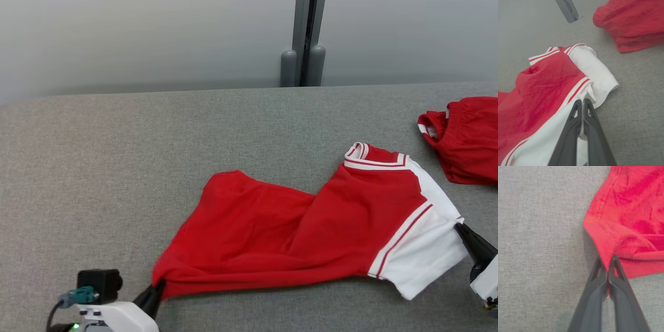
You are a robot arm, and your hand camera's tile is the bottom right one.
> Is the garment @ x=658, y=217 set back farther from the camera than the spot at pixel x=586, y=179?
No
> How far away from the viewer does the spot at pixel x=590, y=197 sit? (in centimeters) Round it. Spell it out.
Nineteen centimetres
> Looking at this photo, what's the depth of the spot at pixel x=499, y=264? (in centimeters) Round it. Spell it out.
Sixteen centimetres
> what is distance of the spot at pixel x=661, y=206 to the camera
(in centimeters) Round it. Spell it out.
Seventeen centimetres
